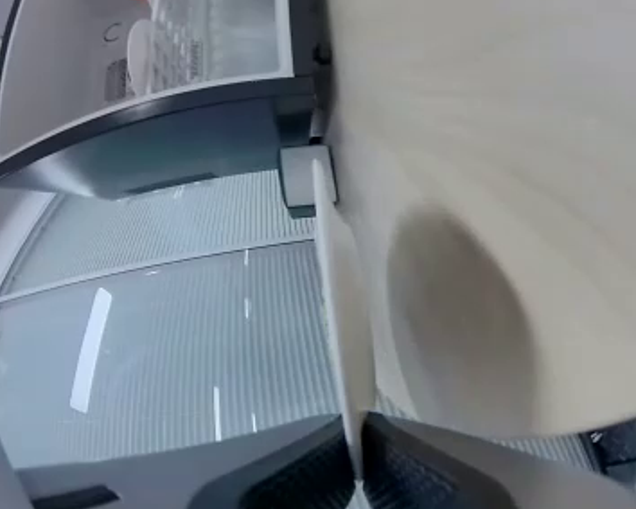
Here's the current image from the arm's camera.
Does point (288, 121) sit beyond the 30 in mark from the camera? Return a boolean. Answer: False
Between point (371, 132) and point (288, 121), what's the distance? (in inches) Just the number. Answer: 7.0
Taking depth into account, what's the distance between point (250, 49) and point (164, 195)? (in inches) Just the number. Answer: 42.5
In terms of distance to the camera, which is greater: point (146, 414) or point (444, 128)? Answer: point (146, 414)
